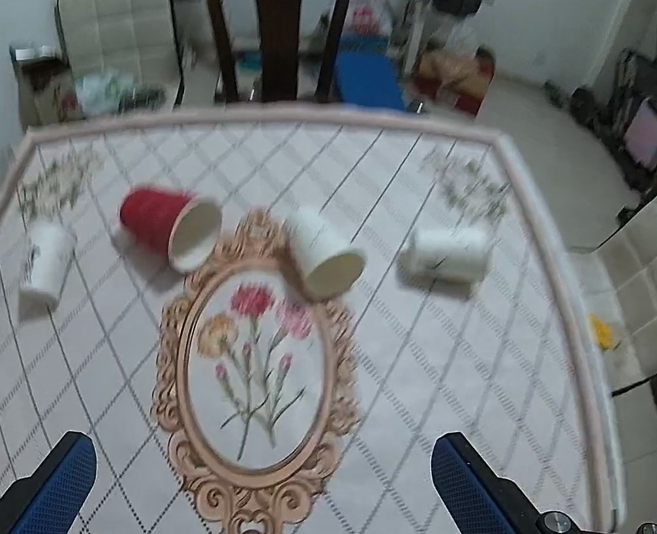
The depth offset of the dark chair @ 277,20 relative to the patterned cloth @ 70,399 is 70 cm.
The range from the camera to the white paper cup @ 44,264 is 39 cm.
Measured from the camera, the red cup @ 169,224 is 41 cm away.
For the point at 472,74 versus the oval flower motif @ 258,367, the deeper object is the point at 472,74.
Along the camera's viewing axis, the point at 61,496 is 7 cm out.
